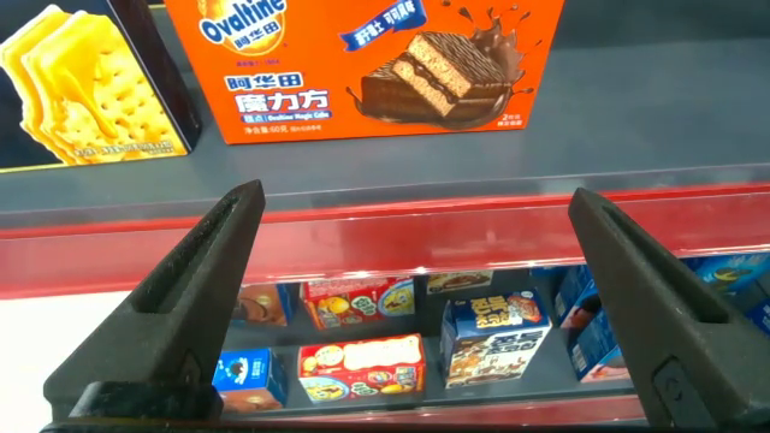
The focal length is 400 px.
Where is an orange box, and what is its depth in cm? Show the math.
Position in the image: (341, 67)
Opposite edges: (196, 72), (542, 72)
Span in pixels = 542 − 196 = 346 px
True span ≈ 17.4 cm
Distance = focal length × true span / span in pixels = 400 × 17.4 / 346 = 20.1 cm
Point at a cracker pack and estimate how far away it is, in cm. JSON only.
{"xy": [94, 100], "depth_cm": 19.6}
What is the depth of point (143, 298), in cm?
8.1
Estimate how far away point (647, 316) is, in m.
0.087
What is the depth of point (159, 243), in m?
0.197
